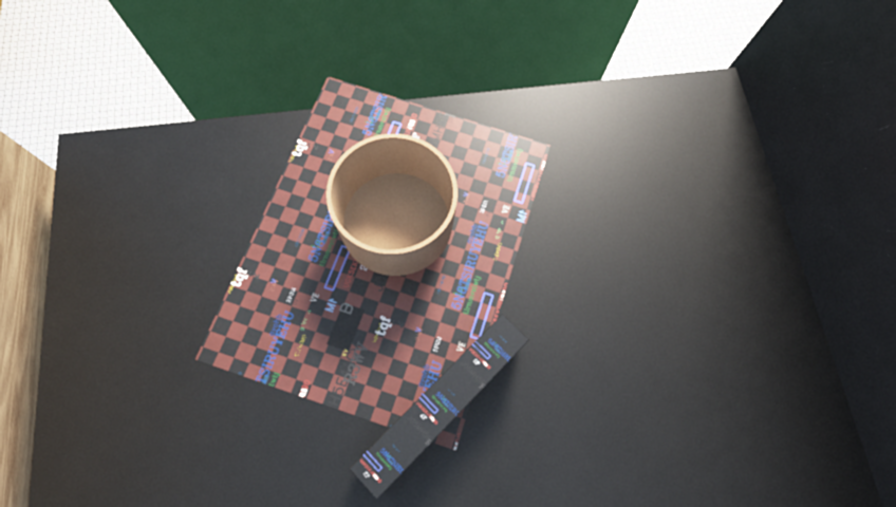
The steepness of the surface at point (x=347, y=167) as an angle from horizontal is 89 degrees.
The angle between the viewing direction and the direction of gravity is 18 degrees.
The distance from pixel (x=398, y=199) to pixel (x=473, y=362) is 0.251 m.
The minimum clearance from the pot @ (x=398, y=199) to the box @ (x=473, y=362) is 0.111 m.
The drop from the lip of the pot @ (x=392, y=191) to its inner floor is 0.093 m.
